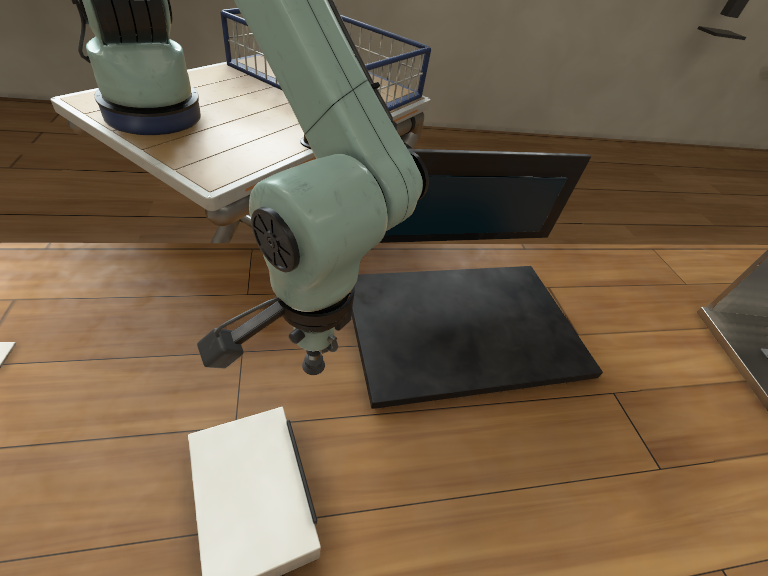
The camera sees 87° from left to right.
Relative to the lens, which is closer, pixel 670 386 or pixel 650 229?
pixel 670 386

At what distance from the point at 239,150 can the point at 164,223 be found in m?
1.538

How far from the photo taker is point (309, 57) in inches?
11.55

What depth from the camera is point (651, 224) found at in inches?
106.18

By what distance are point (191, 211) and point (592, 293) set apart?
1.966 m

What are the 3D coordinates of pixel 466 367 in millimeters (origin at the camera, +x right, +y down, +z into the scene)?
(139, 134, 678)

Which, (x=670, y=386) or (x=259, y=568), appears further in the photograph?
(x=670, y=386)

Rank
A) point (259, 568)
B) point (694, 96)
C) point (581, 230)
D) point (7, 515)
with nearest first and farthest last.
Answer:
point (259, 568) → point (7, 515) → point (581, 230) → point (694, 96)

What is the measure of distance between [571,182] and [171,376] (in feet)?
2.455

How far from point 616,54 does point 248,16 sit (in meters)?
3.779

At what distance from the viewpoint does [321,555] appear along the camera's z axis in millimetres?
480

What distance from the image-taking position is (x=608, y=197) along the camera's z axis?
2881mm

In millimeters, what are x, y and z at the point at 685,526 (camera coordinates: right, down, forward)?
(422, 334, 564)

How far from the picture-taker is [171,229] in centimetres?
200.0

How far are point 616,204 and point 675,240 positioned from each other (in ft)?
1.439

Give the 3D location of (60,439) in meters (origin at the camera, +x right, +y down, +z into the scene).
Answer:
(-0.426, 0.199, 0.530)

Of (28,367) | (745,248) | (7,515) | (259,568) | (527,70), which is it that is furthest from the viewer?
(527,70)

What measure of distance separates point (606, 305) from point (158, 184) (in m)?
2.302

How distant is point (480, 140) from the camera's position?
3261 mm

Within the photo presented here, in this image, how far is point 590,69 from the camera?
3193 mm

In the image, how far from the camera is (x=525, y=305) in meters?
0.804

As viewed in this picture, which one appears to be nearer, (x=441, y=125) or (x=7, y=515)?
(x=7, y=515)

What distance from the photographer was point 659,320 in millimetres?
859
